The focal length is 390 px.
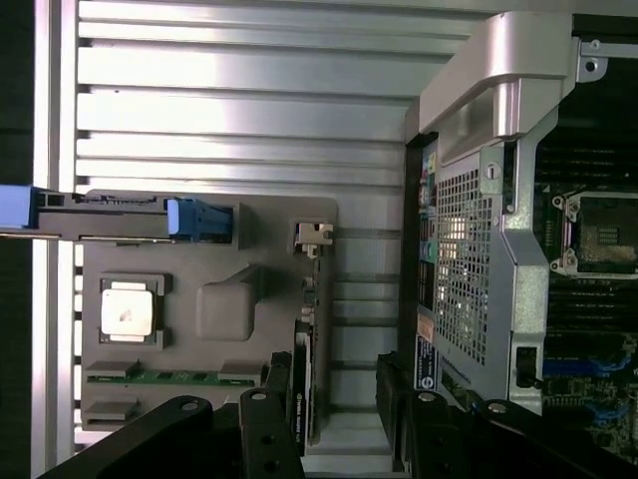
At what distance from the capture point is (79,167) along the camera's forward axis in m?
0.343

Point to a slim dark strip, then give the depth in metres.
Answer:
[304,380], 0.271 metres

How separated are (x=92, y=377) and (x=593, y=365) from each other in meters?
0.426

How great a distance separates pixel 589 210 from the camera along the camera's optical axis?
0.336 m

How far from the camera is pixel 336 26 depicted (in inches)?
13.60

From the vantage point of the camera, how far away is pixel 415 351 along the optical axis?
339 millimetres

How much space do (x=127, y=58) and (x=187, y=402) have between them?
1.135 feet

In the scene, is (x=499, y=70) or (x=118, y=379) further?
(x=118, y=379)

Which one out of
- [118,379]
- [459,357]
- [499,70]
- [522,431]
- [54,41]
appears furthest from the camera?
[54,41]

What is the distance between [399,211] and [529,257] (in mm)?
172

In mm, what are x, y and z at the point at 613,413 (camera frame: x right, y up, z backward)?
(260, -149, -341)

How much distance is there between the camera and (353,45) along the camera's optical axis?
0.346 m

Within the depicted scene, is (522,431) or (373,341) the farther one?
(373,341)

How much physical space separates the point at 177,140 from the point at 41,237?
0.584ft

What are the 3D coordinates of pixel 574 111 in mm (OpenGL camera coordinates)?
(192, 99, -290)

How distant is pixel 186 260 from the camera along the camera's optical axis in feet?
1.120

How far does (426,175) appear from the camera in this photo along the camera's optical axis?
1.056 feet

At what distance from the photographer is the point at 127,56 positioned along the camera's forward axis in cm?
34.3
